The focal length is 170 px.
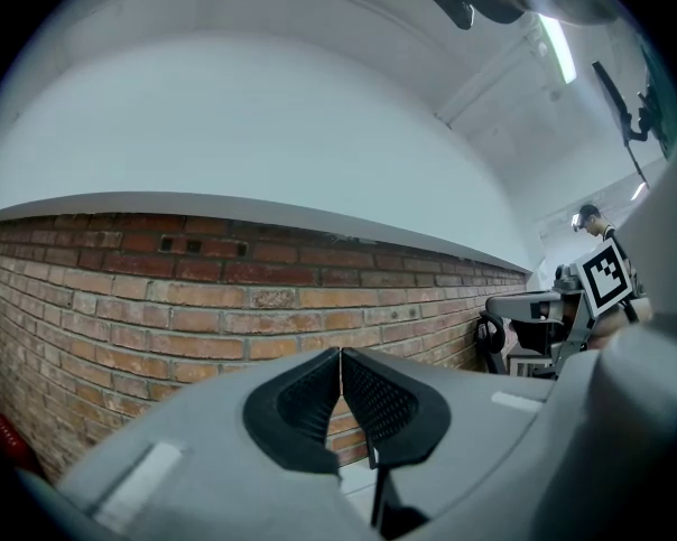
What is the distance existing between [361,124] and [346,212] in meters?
0.42

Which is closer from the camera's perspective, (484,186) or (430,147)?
(430,147)

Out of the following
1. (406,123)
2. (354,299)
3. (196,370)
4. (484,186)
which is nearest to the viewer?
(196,370)

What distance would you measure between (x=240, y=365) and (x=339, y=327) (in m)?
0.26

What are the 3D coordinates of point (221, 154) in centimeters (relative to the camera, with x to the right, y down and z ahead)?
(-24.5, -24.1, 26.7)

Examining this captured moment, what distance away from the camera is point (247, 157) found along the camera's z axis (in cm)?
28.9

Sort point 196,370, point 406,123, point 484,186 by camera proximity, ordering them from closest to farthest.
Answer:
point 196,370
point 406,123
point 484,186

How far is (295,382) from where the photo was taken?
0.07 meters

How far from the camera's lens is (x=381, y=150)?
48.2 cm

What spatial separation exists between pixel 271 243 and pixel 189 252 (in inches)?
8.05

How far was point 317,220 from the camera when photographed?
1.219ft

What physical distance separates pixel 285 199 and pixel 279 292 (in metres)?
0.22

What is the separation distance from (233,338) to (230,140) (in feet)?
1.46

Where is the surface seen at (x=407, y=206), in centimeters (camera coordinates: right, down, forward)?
(20.2, -18.7, 45.5)

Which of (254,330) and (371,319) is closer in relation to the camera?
(254,330)

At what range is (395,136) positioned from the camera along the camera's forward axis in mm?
560

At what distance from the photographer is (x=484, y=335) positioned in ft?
2.15

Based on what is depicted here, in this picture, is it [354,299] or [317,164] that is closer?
[317,164]

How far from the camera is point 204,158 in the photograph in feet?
0.82

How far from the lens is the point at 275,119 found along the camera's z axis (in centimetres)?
34.0

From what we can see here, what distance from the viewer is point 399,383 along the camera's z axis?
0.07 m

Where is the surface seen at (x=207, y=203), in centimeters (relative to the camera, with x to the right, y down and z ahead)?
(-25.7, -13.0, 27.0)

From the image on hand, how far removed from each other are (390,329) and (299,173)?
0.50 meters
